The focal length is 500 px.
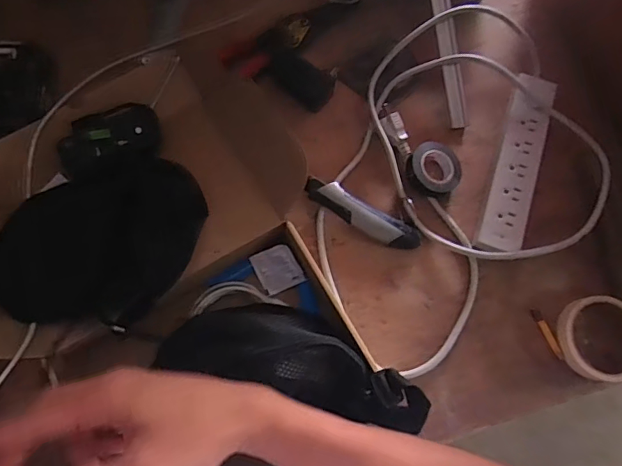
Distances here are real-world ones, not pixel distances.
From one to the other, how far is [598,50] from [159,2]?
67.3 cm

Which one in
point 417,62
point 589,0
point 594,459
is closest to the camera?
point 417,62

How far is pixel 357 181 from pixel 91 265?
12.25 inches

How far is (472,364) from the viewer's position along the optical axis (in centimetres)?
57.0

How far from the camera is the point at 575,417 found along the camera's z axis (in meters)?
1.31

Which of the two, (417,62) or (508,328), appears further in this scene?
(417,62)

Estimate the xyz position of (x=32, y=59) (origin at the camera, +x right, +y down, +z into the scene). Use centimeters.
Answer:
(-33.0, -20.6, 57.4)

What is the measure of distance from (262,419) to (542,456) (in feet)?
4.03

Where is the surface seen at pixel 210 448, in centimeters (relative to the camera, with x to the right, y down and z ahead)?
(-6.2, 13.1, 31.7)

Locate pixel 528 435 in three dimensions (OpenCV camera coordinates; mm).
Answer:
(546, 505, 1311)

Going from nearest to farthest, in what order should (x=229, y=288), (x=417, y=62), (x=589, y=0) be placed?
(x=229, y=288), (x=417, y=62), (x=589, y=0)

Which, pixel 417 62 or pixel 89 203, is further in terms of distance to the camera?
pixel 417 62

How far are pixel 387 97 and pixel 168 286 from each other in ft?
1.16

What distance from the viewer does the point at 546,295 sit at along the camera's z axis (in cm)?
58.7

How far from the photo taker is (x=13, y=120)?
0.58m

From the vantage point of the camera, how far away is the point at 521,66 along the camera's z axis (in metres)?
0.66

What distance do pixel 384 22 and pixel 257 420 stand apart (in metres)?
0.53

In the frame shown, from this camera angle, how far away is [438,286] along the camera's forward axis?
583 mm

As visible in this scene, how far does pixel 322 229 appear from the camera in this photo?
0.59 metres

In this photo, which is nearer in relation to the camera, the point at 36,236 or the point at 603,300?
the point at 36,236

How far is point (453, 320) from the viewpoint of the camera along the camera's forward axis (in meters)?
0.58

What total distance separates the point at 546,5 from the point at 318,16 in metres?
0.40

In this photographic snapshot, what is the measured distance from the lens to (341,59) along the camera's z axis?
2.203ft
